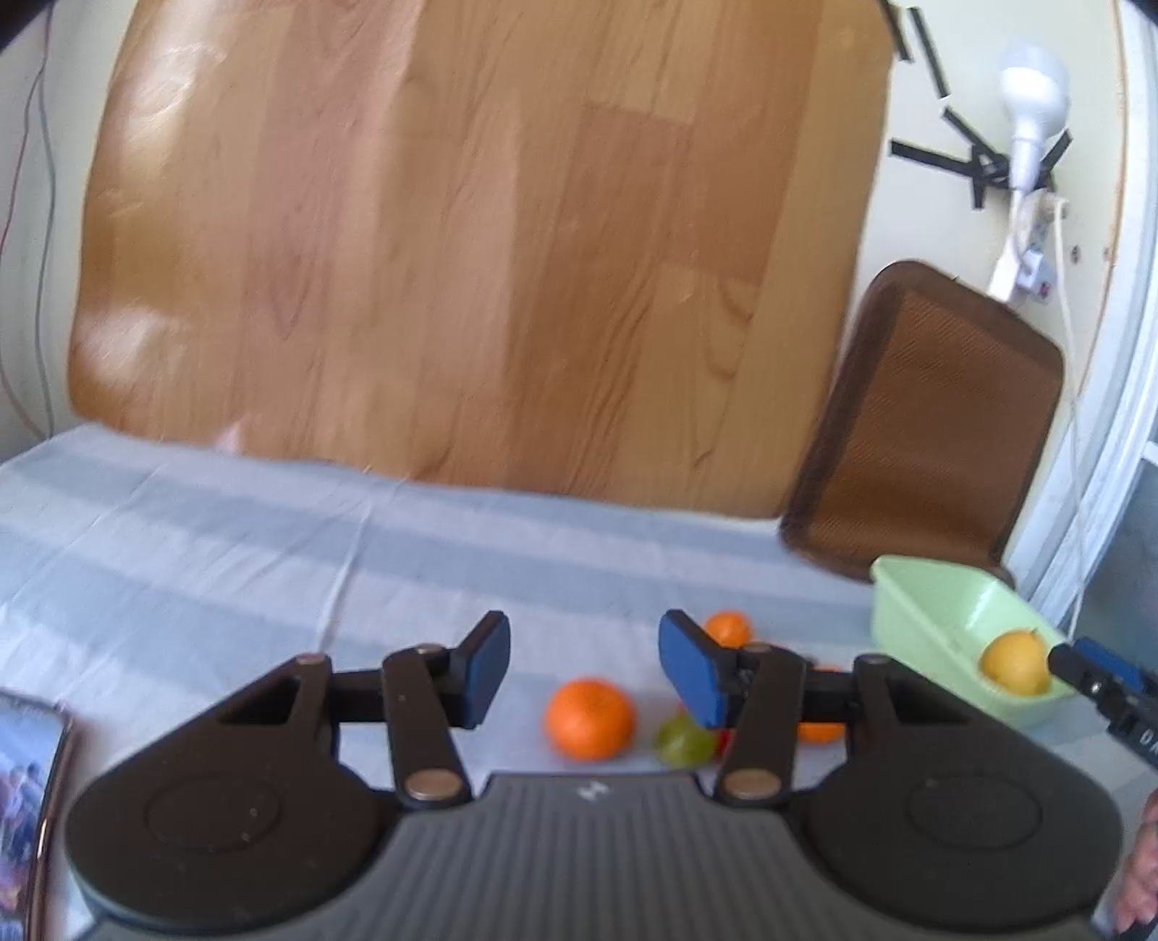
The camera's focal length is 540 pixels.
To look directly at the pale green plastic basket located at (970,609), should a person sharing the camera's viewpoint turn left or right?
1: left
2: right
2
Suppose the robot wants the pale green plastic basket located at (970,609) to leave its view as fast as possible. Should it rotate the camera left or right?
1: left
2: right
1
